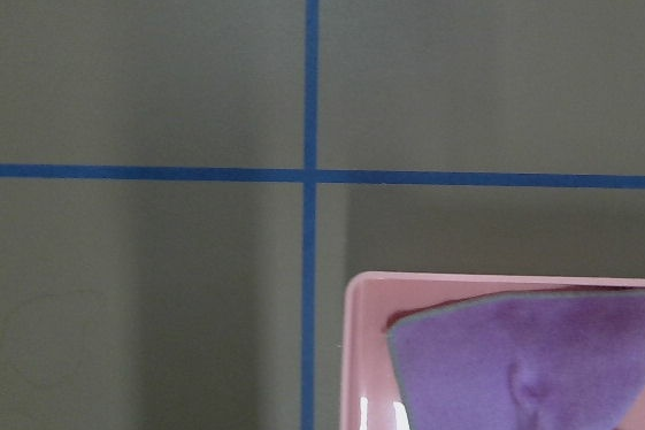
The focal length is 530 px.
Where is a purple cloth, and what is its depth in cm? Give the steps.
Position in the image: (520, 383)
Edge pixels: (401, 392), (638, 392)
Apparent size = 638 - 401 = 237 px
True size ≈ 17.8 cm
Depth = focal length · true size / apparent size = 530 · 17.8 / 237 = 39.8 cm
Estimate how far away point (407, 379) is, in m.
0.399
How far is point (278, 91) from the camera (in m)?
0.410
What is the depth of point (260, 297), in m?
0.410
